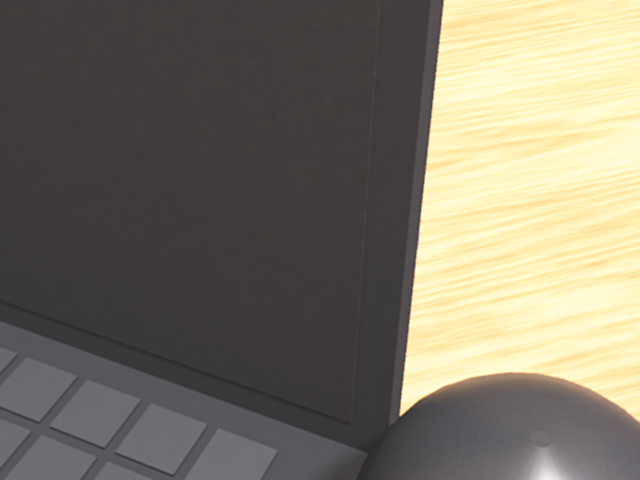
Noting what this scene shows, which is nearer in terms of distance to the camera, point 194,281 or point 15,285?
point 194,281

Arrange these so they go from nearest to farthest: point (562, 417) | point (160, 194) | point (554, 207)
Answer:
point (562, 417) < point (160, 194) < point (554, 207)

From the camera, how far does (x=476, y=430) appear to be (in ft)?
0.547

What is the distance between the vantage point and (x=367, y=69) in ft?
0.572

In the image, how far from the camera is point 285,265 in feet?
0.681

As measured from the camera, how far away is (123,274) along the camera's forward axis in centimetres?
23.1

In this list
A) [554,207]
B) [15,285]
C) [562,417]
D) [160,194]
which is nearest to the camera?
[562,417]

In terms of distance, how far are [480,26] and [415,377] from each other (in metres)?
0.196

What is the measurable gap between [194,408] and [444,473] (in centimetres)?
9.2

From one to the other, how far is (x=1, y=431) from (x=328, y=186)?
0.106m

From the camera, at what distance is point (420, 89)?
0.566 feet

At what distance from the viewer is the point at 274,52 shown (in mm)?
181

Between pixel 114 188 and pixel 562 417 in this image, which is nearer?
pixel 562 417

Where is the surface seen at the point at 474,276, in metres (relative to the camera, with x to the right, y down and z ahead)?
(0.046, 0.011, 0.291)

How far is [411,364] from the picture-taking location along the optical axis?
0.265 meters

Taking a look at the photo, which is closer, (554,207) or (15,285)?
(15,285)

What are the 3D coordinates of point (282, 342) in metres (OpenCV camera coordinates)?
(-0.009, 0.023, 0.220)

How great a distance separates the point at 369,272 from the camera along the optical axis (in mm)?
199

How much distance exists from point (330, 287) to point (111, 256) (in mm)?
57

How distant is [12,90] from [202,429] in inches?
3.55

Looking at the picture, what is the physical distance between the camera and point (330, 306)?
0.683 feet

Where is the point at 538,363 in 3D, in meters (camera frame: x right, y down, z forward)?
(0.060, 0.034, 0.264)
